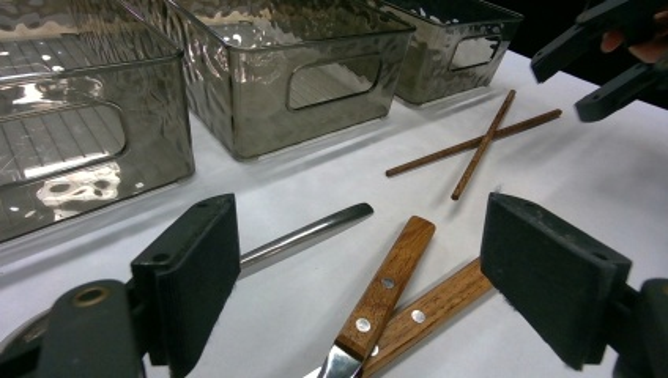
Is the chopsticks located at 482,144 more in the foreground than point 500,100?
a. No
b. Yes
b
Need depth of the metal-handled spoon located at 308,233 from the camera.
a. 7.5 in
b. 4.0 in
a
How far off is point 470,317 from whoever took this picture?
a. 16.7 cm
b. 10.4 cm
a
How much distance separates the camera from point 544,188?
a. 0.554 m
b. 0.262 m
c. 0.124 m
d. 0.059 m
b
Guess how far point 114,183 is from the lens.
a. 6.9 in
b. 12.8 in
a
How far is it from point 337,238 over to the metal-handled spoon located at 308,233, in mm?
17 mm
